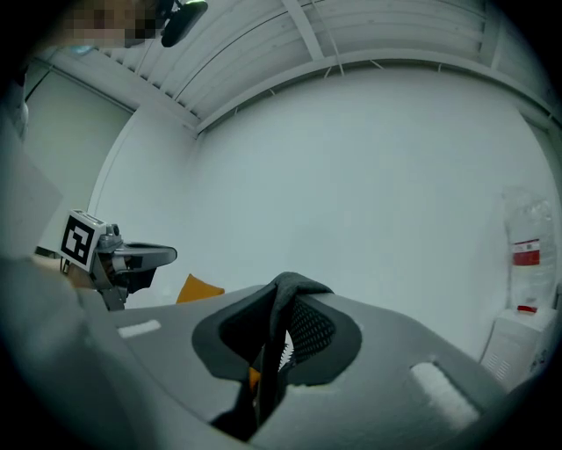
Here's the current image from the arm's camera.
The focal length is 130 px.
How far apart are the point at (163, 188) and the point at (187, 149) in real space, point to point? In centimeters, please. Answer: 66.8 cm
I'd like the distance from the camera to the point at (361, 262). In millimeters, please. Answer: 466 mm
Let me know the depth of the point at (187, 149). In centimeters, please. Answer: 152.9 cm
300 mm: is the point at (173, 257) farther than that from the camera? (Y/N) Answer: N
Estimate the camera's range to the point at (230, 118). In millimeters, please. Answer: 1368 mm
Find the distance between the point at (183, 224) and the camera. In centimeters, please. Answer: 123.7 cm
